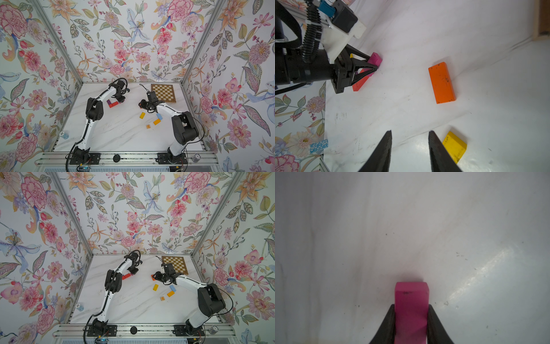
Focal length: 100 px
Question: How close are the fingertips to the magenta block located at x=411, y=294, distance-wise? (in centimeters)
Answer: 3 cm

